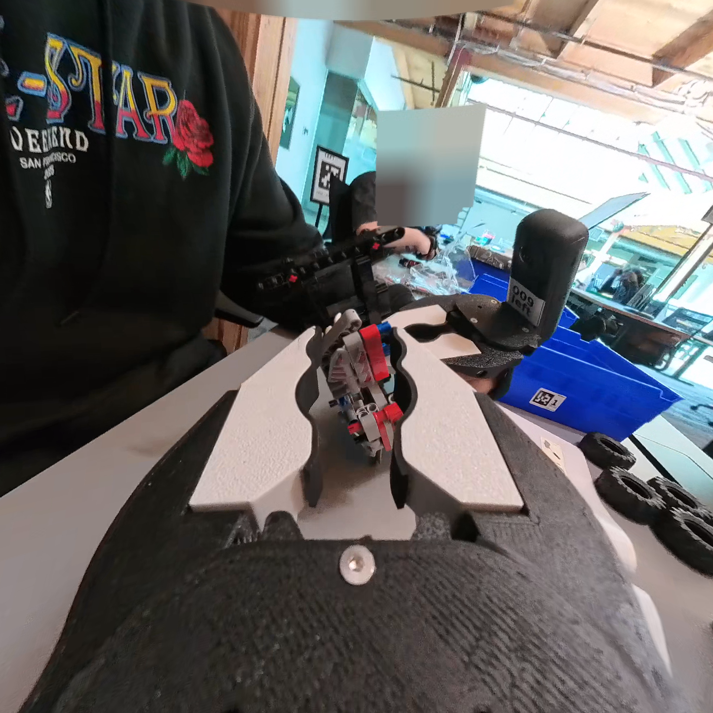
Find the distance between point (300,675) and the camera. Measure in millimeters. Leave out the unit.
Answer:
39
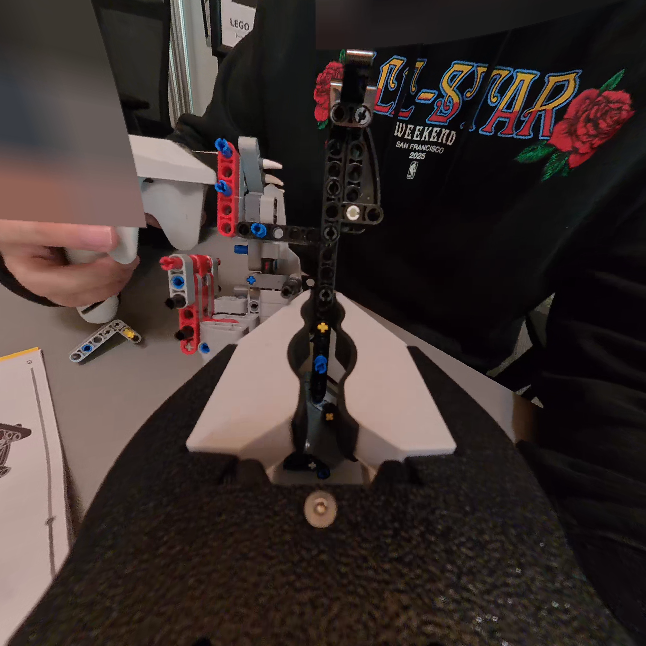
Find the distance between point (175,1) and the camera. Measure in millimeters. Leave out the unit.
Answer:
2675
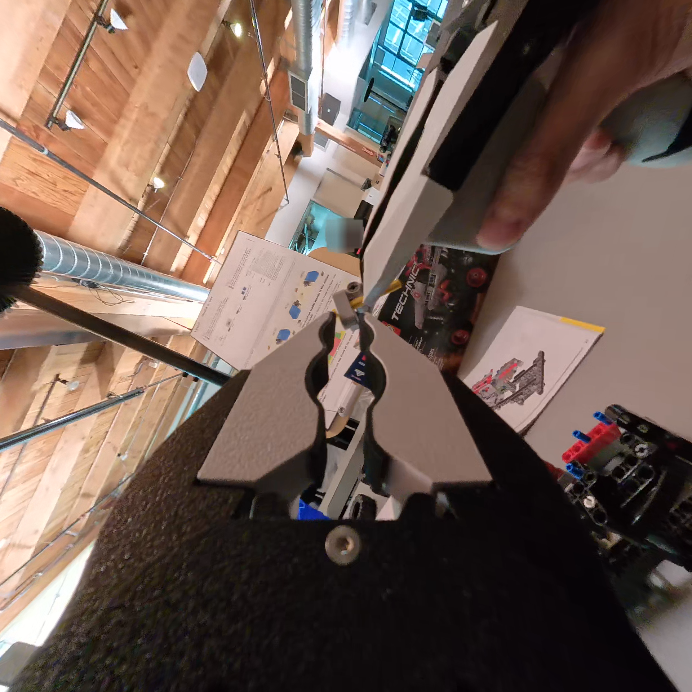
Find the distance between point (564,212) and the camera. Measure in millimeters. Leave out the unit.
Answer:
356
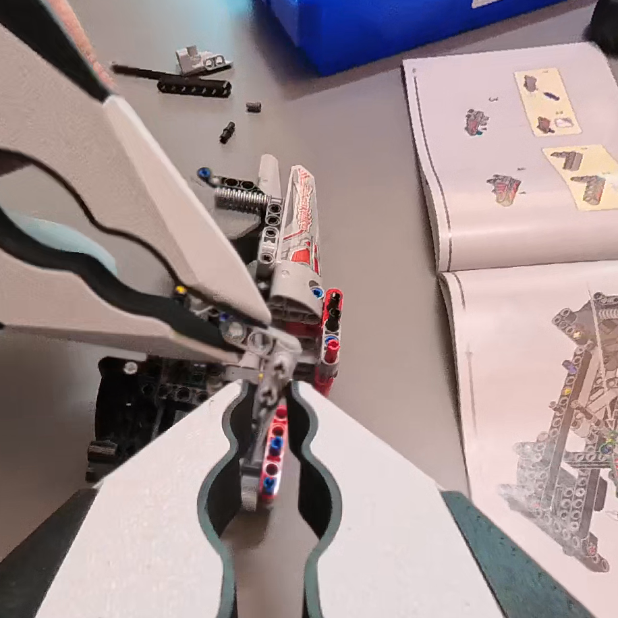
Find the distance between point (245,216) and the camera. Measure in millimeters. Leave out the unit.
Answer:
275
